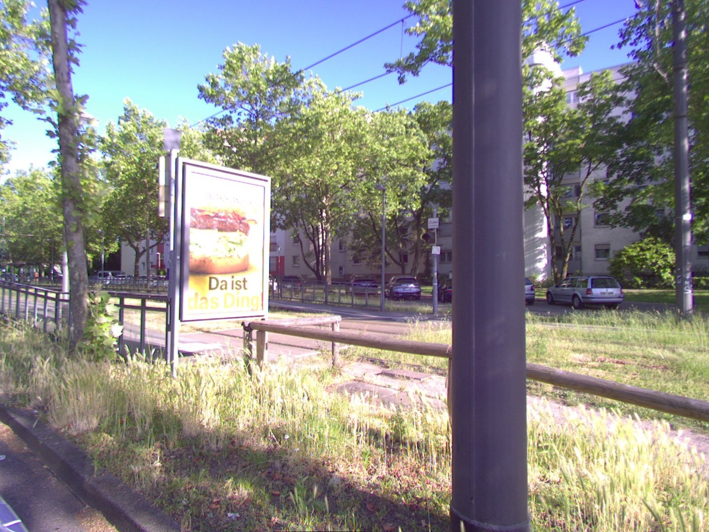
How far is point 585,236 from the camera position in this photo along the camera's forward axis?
39.9 m

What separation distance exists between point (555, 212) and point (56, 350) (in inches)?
1373

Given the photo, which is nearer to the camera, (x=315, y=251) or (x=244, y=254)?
(x=244, y=254)

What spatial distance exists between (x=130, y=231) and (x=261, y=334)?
52.2m

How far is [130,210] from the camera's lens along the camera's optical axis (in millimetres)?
33993

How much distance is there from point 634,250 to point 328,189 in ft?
75.2

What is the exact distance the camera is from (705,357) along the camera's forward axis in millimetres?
6703

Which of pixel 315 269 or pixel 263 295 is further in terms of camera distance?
pixel 315 269

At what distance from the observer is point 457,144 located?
6.99ft

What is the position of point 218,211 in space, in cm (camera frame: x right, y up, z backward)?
(-175, 67, -558)

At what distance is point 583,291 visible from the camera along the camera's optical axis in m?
20.2

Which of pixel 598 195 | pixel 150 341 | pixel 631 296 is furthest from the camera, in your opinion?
pixel 598 195

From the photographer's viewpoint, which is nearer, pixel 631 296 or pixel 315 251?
pixel 631 296

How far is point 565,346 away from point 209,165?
21.9 ft

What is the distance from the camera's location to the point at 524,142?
200cm

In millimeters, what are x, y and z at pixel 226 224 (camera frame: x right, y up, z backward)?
(-1678, 534, -5681)

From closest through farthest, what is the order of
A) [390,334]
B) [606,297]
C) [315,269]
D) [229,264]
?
[229,264] → [390,334] → [606,297] → [315,269]

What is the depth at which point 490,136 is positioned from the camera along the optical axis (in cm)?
199

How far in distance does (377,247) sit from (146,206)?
22422 mm

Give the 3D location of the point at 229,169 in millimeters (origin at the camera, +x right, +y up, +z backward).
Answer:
(-1657, 1245, -5760)

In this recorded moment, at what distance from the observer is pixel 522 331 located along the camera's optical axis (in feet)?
35.6

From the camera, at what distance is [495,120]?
199cm

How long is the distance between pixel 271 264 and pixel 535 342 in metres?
5.61
